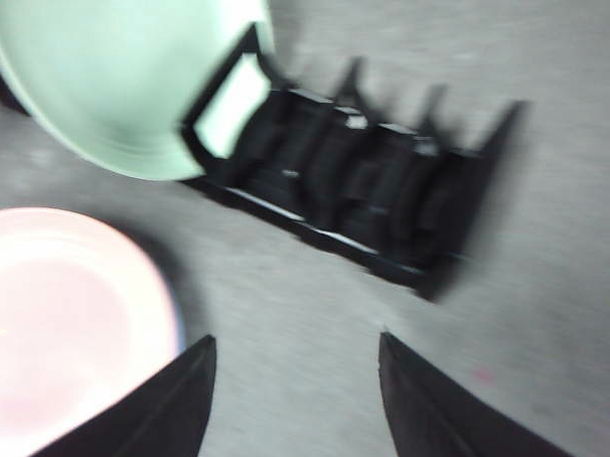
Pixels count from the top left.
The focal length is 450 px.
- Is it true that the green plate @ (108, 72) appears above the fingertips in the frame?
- yes
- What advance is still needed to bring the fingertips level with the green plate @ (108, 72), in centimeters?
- around 22.0 cm
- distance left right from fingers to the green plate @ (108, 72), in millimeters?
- left: 126 mm
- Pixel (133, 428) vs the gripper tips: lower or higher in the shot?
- lower
